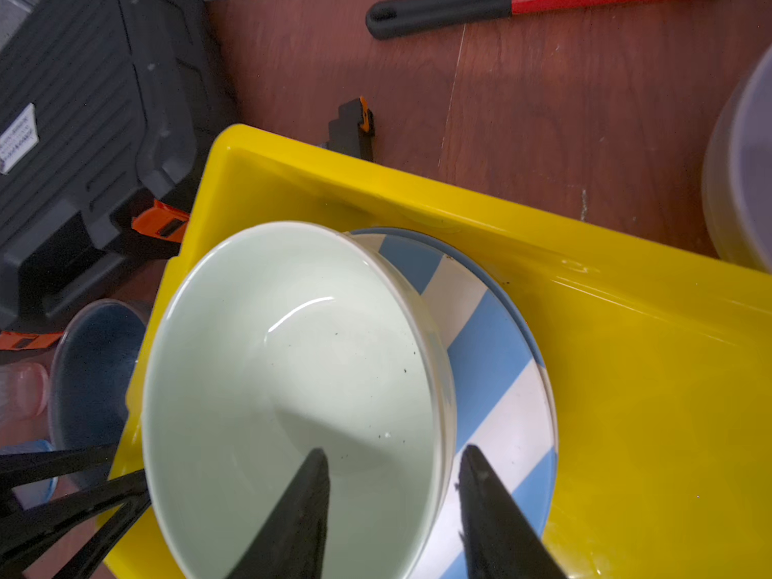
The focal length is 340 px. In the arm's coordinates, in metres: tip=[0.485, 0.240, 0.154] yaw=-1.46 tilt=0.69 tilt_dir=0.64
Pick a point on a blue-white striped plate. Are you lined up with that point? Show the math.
Blue-white striped plate: at (503, 397)
Where the gripper would land if lowered straight down: (459, 391)
Offset right in the image: about 0.023 m
Offset up in the image: about -0.001 m
Image right, in the arm's axes = (cos(yaw), sin(yaw)) = (cos(-1.46), sin(-1.46)) = (0.111, -0.994)
Image up, in the arm's axes = (-sin(yaw), cos(yaw)) = (0.994, 0.111)
Move = offset right * image right + offset up * image up = 0.023 * (0.111, -0.994) + (-0.001) * (0.994, 0.111) = (0.002, -0.023) m
Target = tip + move = (0.485, 0.240) + (0.002, -0.023) = (0.487, 0.217) m
Distance to move = sqrt(0.002^2 + (-0.023)^2) = 0.023 m
Lined up (within 0.02 m)? 0.023 >= 0.02, so no
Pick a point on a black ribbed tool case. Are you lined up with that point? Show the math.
Black ribbed tool case: at (81, 131)
Where the gripper would land if lowered straight down: (459, 391)
Offset right in the image: about -0.305 m
Offset up in the image: about 0.180 m
Image right, in the arm's axes = (cos(yaw), sin(yaw)) = (cos(-1.46), sin(-1.46)) = (0.111, -0.994)
Image up, in the arm's axes = (-sin(yaw), cos(yaw)) = (0.994, 0.111)
Move = offset right * image right + offset up * image up = -0.305 * (0.111, -0.994) + 0.180 * (0.994, 0.111) = (0.145, 0.323) m
Target = tip + move = (0.485, 0.240) + (0.145, 0.323) = (0.630, 0.563) m
Distance to move = sqrt(0.145^2 + 0.323^2) = 0.354 m
Lined up (within 0.02 m)? 0.354 >= 0.02, so no
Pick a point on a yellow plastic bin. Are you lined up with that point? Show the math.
Yellow plastic bin: at (728, 383)
Where the gripper would land if lowered straight down: (459, 391)
Offset right in the image: about 0.129 m
Offset up in the image: about 0.006 m
Image right, in the arm's axes = (cos(yaw), sin(yaw)) = (cos(-1.46), sin(-1.46)) = (0.111, -0.994)
Image up, in the arm's axes = (-sin(yaw), cos(yaw)) = (0.994, 0.111)
Move = offset right * image right + offset up * image up = 0.129 * (0.111, -0.994) + 0.006 * (0.994, 0.111) = (0.020, -0.128) m
Target = tip + move = (0.485, 0.240) + (0.020, -0.128) = (0.505, 0.112) m
Distance to move = sqrt(0.020^2 + (-0.128)^2) = 0.130 m
Lined up (within 0.02 m)? 0.130 >= 0.02, so no
